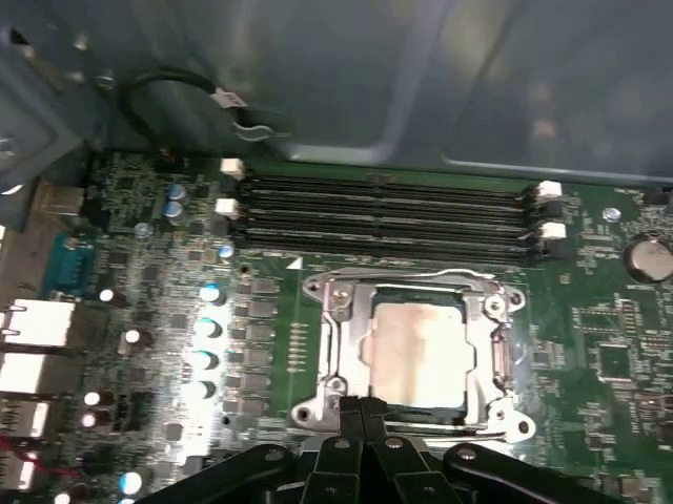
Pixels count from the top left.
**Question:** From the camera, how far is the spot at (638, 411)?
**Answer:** 18 cm.

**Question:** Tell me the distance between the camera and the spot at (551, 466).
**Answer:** 17 cm.

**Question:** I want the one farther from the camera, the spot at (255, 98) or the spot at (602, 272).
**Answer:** The spot at (602, 272).

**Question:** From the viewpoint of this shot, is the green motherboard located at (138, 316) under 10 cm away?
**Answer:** No.

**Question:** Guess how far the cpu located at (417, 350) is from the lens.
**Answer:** 18 cm.

